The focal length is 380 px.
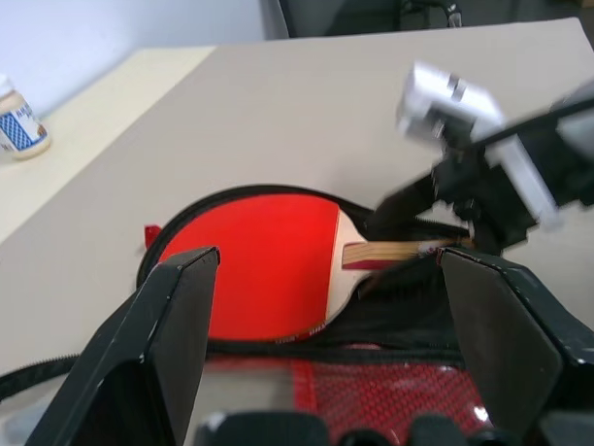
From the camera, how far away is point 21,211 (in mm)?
456

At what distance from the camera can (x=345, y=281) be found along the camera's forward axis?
28.0cm

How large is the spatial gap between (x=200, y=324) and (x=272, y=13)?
1.108 m

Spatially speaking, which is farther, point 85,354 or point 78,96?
point 78,96

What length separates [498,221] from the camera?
0.664ft

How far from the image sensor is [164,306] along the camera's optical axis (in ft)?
0.222

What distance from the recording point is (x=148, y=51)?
83.5 centimetres

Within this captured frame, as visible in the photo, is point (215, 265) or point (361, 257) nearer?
point (215, 265)

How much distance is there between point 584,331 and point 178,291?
71 millimetres

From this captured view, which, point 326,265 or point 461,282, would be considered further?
point 326,265

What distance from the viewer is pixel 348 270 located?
286mm

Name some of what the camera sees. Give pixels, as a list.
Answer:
- paddle [261, 265]

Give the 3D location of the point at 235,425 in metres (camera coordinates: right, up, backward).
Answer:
(-0.008, -0.027, -0.051)

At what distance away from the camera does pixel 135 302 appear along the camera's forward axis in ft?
0.226

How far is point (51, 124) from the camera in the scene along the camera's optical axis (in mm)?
634

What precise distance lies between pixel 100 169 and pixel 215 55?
1.195ft

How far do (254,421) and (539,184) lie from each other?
182 mm

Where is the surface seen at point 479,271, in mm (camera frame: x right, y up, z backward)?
(41, -11, -84)
